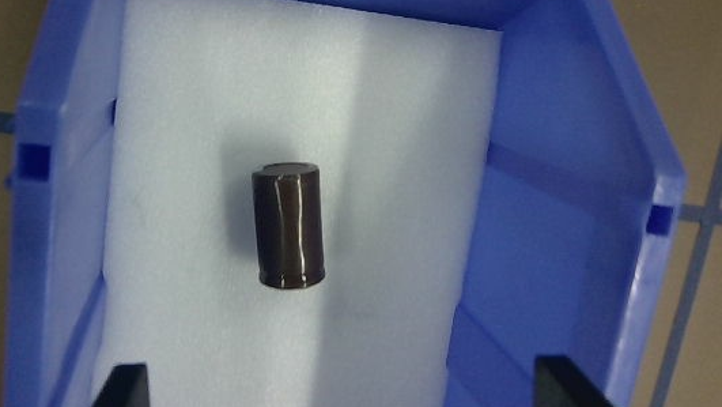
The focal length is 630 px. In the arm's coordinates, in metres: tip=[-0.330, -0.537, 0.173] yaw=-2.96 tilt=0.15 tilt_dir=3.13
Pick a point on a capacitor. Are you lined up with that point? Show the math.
Capacitor: at (287, 223)
Where the gripper would land: (280, 243)
Error right in the picture: about 0.004 m
Error up in the picture: about 0.008 m
Picture right, in the arm's axes = (cos(yaw), sin(yaw)) = (cos(-2.96), sin(-2.96)) = (-0.984, -0.181)
Picture up, in the arm's axes = (-sin(yaw), cos(yaw)) = (0.181, -0.984)
Move = error right * picture right + error up * picture up = 0.004 * (-0.984, -0.181) + 0.008 * (0.181, -0.984) = (-0.002, -0.009) m
Target = tip + move = (-0.330, -0.537) + (-0.002, -0.009) = (-0.332, -0.546) m
Distance to move = sqrt((-0.002)^2 + (-0.009)^2) = 0.009 m
Lined up (within 0.02 m)? 0.009 < 0.02, so yes
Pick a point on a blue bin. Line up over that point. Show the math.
Blue bin: at (558, 154)
Where the gripper would land: (280, 243)
Error right in the picture: about 0.113 m
Error up in the picture: about 0.038 m
Picture right, in the arm's axes = (cos(yaw), sin(yaw)) = (cos(-2.96), sin(-2.96)) = (-0.984, -0.181)
Picture up, in the arm's axes = (-sin(yaw), cos(yaw)) = (0.181, -0.984)
Move = error right * picture right + error up * picture up = 0.113 * (-0.984, -0.181) + 0.038 * (0.181, -0.984) = (-0.104, -0.058) m
Target = tip + move = (-0.330, -0.537) + (-0.104, -0.058) = (-0.434, -0.595) m
Distance to move = sqrt((-0.104)^2 + (-0.058)^2) = 0.119 m
Already lined up (within 0.02 m)? 0.119 >= 0.02, so no
